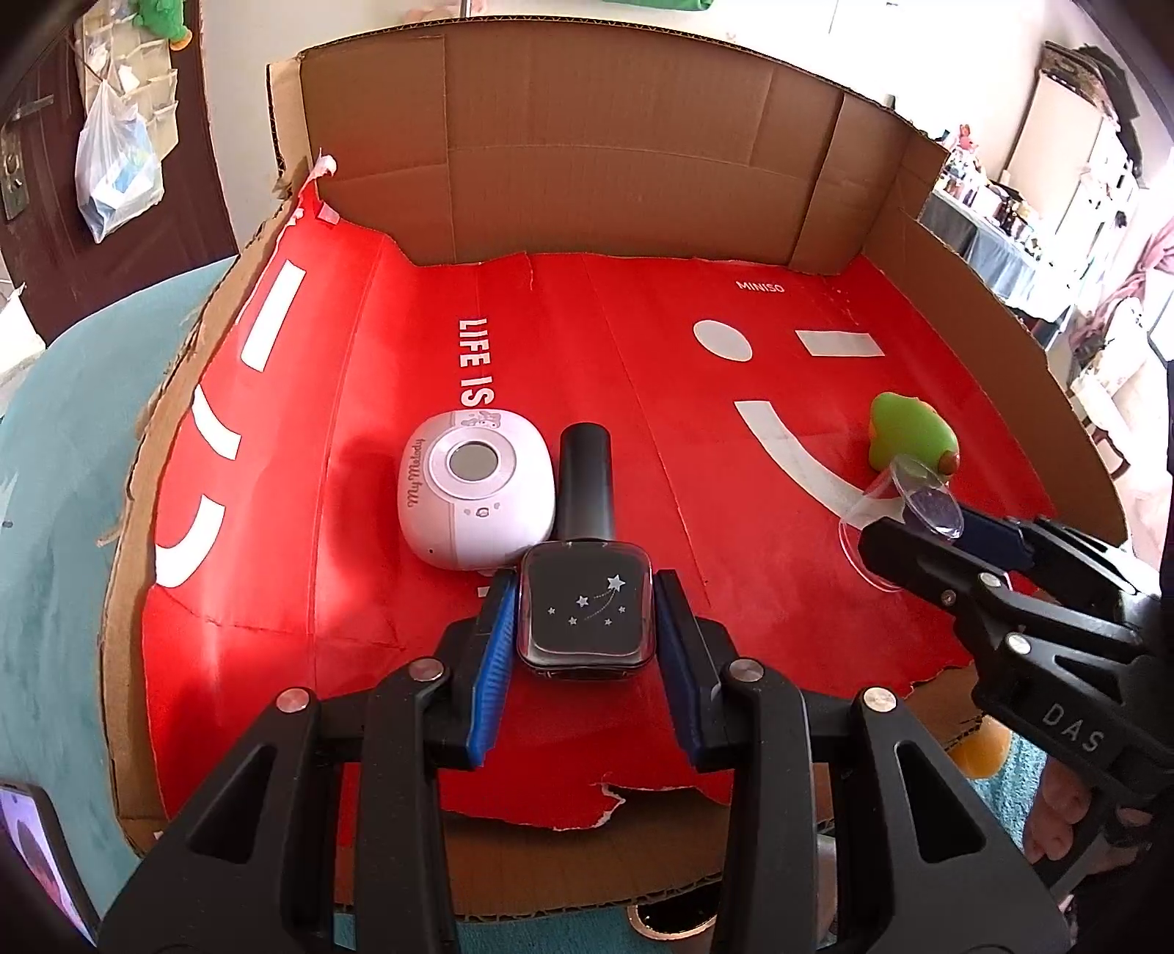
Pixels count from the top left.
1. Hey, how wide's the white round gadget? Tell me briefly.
Width-wise, the white round gadget comes in at 44 millimetres.
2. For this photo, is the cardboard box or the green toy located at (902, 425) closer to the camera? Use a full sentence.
Comparing how far the cardboard box and the green toy located at (902, 425) are from the camera, the nearer is the green toy.
